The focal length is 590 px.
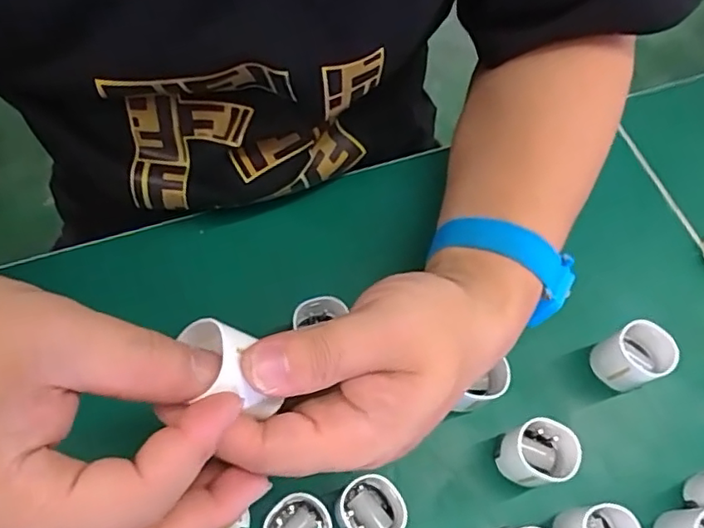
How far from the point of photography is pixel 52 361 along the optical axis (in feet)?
0.56

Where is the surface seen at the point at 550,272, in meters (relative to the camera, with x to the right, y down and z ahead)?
(0.092, 0.004, 0.284)

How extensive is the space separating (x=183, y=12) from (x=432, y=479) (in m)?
0.27

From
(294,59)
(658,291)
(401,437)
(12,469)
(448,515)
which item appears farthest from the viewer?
(658,291)

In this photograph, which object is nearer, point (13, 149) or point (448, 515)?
point (448, 515)

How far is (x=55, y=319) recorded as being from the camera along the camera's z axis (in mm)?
176

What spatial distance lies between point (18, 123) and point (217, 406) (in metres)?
1.34

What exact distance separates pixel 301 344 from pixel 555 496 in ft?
0.62

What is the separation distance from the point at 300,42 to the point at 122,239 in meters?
0.16

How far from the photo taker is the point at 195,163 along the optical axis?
34.0 cm

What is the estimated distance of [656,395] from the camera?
1.145 ft

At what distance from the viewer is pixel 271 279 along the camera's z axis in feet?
1.21

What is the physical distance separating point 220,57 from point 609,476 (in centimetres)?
29.6

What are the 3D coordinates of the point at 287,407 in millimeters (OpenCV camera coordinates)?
(-25, 54, 225)

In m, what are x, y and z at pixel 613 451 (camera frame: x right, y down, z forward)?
(0.142, 0.102, 0.333)

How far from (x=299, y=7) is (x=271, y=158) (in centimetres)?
9.6

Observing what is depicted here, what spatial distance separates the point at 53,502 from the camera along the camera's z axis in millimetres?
157

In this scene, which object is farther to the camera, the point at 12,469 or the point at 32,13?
the point at 32,13

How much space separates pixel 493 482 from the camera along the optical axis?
0.32m

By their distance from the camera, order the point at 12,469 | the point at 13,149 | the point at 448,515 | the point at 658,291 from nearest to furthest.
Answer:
the point at 12,469 → the point at 448,515 → the point at 658,291 → the point at 13,149

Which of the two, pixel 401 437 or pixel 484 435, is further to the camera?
pixel 484 435

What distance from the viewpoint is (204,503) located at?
0.20m

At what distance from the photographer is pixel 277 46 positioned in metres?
0.27
